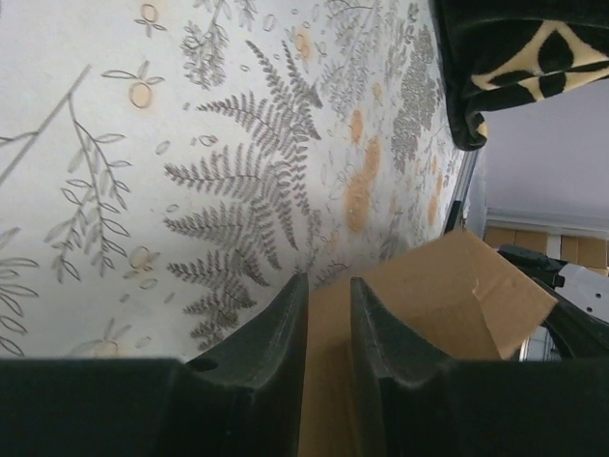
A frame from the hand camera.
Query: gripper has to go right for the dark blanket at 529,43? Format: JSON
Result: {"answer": true}
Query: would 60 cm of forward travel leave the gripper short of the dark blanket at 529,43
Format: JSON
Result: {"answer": false}
